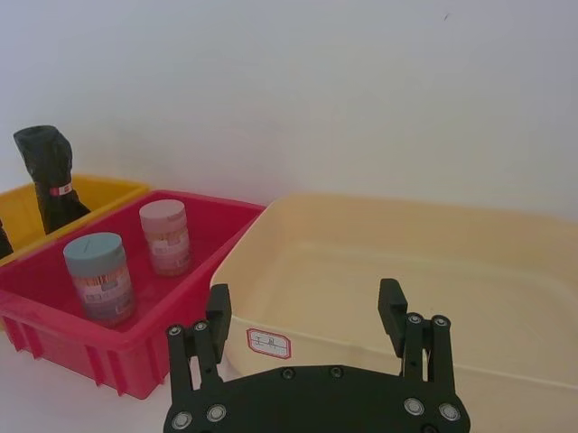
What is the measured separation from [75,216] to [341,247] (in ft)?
1.159

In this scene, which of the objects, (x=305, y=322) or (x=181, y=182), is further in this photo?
(x=181, y=182)

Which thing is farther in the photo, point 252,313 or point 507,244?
point 507,244

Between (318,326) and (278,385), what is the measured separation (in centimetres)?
25.4

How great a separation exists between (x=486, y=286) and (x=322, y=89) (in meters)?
0.288

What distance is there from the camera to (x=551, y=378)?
0.289 metres

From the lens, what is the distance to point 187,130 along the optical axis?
1.591 ft

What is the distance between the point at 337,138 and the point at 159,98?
0.247 meters

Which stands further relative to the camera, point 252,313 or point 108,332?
point 252,313

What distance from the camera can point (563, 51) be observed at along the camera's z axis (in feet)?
1.031

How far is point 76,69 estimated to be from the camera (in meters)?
0.492

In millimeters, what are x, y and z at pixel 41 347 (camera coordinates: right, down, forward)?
(-214, 113, 301)

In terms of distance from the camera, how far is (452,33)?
335 millimetres

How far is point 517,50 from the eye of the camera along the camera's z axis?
324mm

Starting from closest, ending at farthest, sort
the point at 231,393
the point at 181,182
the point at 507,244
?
the point at 231,393, the point at 507,244, the point at 181,182

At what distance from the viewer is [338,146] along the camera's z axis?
42.7 cm

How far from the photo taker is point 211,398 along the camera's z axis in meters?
0.107

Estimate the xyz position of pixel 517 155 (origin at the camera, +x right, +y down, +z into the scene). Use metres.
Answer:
(0.236, -0.063, 0.366)

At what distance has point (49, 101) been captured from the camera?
20.89 inches

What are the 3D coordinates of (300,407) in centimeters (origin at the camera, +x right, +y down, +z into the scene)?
(0.3, 5.6, 10.3)

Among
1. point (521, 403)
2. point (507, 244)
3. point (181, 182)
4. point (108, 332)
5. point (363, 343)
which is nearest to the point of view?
point (521, 403)

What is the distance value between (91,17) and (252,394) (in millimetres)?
521

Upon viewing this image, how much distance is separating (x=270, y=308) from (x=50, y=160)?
314 mm
